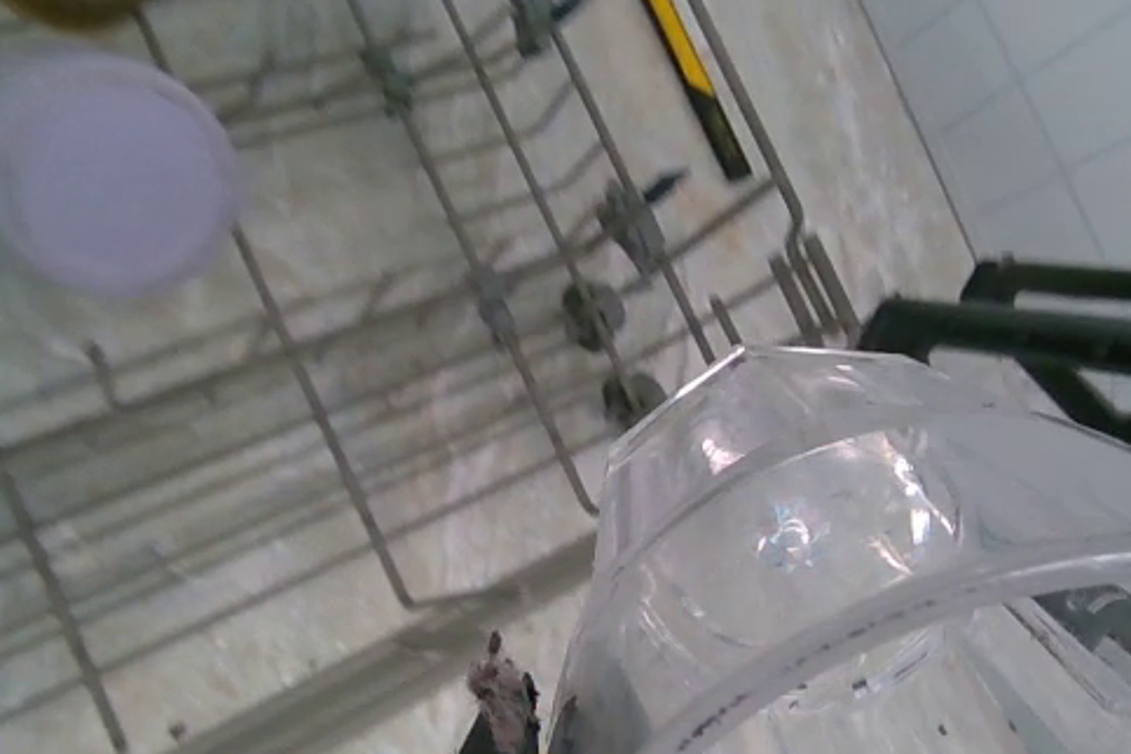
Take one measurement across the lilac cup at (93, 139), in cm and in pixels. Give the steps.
Real size ~ 6.0 cm
Edges: (54, 284), (117, 54)
Apparent size = sqrt((117 - 54)**2 + (284 - 54)**2) = 238 px
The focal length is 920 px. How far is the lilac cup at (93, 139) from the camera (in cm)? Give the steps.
Distance = focal length * real size / apparent size = 920 * 6.0 / 238 = 23.2 cm
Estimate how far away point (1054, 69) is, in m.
0.57
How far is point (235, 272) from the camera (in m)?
0.39
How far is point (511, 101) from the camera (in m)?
0.47
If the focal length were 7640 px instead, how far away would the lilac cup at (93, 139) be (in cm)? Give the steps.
Distance = focal length * real size / apparent size = 7640 * 6.0 / 238 = 192.6 cm
